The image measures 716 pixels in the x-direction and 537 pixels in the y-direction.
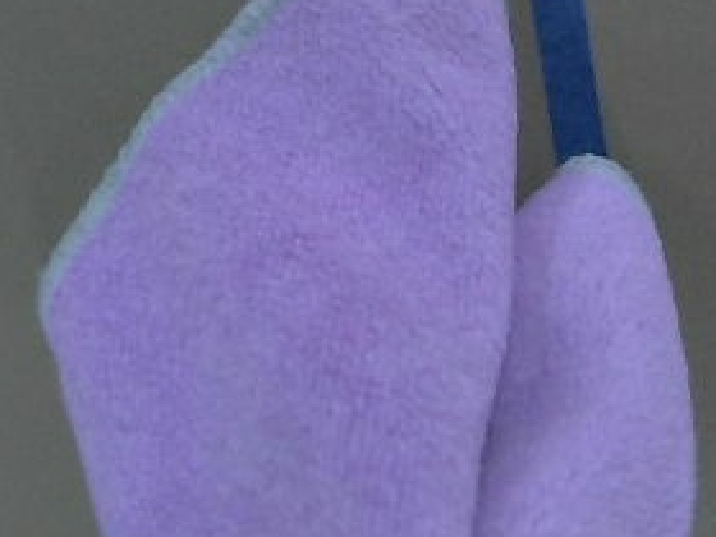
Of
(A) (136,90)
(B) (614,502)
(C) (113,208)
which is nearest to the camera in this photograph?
(B) (614,502)

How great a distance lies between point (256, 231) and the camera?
20.4 centimetres

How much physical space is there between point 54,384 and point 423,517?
108mm

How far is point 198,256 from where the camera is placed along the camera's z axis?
0.205 meters

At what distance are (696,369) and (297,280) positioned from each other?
0.093m

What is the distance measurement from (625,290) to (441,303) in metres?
0.035

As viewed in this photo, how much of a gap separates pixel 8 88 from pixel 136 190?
0.160 feet

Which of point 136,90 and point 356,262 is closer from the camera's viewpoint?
point 356,262

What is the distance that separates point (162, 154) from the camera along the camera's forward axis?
213mm

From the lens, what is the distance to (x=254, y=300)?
0.654 ft

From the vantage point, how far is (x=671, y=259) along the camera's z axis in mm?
240

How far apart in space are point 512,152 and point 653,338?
0.041 metres

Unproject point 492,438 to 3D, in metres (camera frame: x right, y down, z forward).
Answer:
(0.021, 0.027, 0.194)

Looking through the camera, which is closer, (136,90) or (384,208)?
(384,208)

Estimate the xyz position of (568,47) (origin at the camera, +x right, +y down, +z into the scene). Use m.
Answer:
(0.042, -0.044, 0.232)

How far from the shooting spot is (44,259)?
0.818 feet

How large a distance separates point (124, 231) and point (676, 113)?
0.360 ft

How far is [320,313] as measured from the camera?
0.195 m

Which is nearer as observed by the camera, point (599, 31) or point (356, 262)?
point (356, 262)

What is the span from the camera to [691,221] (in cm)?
23.8

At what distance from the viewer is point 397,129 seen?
209mm

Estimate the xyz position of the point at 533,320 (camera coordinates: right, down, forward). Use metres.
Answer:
(0.030, 0.009, 0.206)

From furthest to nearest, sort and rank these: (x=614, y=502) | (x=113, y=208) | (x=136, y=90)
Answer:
(x=136, y=90) → (x=113, y=208) → (x=614, y=502)
